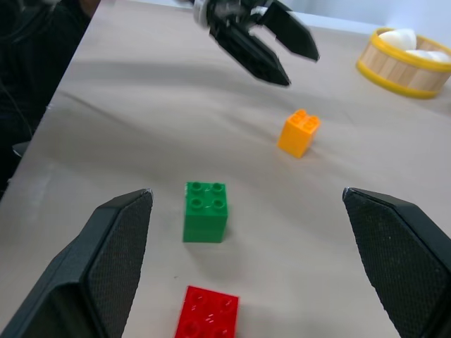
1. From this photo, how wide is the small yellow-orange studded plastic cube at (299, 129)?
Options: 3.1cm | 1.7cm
3.1cm
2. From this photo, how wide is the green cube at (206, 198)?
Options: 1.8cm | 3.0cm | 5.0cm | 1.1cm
3.0cm
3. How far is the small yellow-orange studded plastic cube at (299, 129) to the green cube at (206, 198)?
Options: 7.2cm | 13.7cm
13.7cm
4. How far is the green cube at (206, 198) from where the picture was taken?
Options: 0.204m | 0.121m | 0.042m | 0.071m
0.204m
